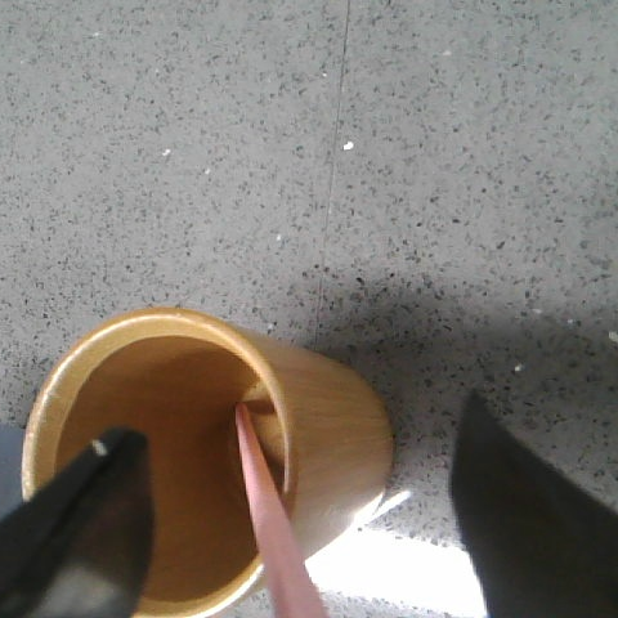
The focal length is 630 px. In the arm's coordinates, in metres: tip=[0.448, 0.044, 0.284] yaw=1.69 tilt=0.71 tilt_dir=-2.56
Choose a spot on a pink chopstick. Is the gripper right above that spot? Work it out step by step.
Pink chopstick: pixel (265, 509)
Spot straight below the gripper: (441, 462)
Offset right in the image ≈ -0.016 m
Offset up in the image ≈ -0.009 m
Image right, in the arm's axes = (cos(yaw), sin(yaw)) = (cos(1.69), sin(1.69)) = (-0.119, 0.993)
Image up, in the arm's axes = (-sin(yaw), cos(yaw)) = (-0.993, -0.119)
Move = offset right × image right + offset up × image up = -0.016 × (-0.119, 0.993) + (-0.009) × (-0.993, -0.119) = (0.011, -0.015) m
New position = tip + move = (0.448, 0.044) + (0.011, -0.015) = (0.459, 0.029) m
Length of the move = √(0.011² + (-0.015)²) = 0.019 m
Lined up (within 0.02 m)? 0.019 < 0.02, so yes
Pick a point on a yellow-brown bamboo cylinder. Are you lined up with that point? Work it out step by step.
Yellow-brown bamboo cylinder: pixel (321, 424)
Spot straight below the gripper: (441, 462)
Offset right in the image ≈ -0.015 m
Offset up in the image ≈ 0.011 m
Image right, in the arm's axes = (cos(yaw), sin(yaw)) = (cos(1.69), sin(1.69)) = (-0.119, 0.993)
Image up, in the arm's axes = (-sin(yaw), cos(yaw)) = (-0.993, -0.119)
Move = offset right × image right + offset up × image up = -0.015 × (-0.119, 0.993) + 0.011 × (-0.993, -0.119) = (-0.009, -0.016) m
New position = tip + move = (0.448, 0.044) + (-0.009, -0.016) = (0.439, 0.028) m
Length of the move = √((-0.009)² + (-0.016)²) = 0.018 m
Lined up (within 0.02 m)? 0.018 < 0.02, so yes
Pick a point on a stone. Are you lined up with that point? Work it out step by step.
Stone: pixel (335, 193)
Spot straight below the gripper: (441, 462)
Offset right in the image ≈ -0.038 m
Offset up in the image ≈ 0.125 m
Image right, in the arm's axes = (cos(yaw), sin(yaw)) = (cos(1.69), sin(1.69)) = (-0.119, 0.993)
Image up, in the arm's axes = (-sin(yaw), cos(yaw)) = (-0.993, -0.119)
Move = offset right × image right + offset up × image up = -0.038 × (-0.119, 0.993) + 0.125 × (-0.993, -0.119) = (-0.120, -0.053) m
New position = tip + move = (0.448, 0.044) + (-0.120, -0.053) = (0.328, -0.009) m
Length of the move = √((-0.120)² + (-0.053)²) = 0.131 m
Lined up (within 0.02 m)? 0.131 ≥ 0.02, so no
